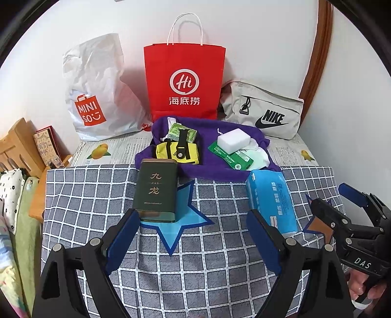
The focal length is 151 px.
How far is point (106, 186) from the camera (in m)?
0.322
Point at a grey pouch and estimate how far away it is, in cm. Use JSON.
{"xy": [264, 110], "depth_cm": 44.2}
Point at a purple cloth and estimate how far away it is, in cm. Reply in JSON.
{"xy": [212, 157], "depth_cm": 40.9}
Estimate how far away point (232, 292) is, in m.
0.206
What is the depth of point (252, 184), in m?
0.317
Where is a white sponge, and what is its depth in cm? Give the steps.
Pixel: (233, 140)
Edge pixels: (229, 131), (238, 150)
Apparent size = √((238 − 229)² + (150 − 131)²) = 21 px
Actual size ≈ 5.6 cm
Distance = focal length × actual size / apparent size = 151 × 5.6 / 21 = 40.3 cm
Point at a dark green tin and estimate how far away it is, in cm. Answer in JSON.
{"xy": [155, 191], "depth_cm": 26.7}
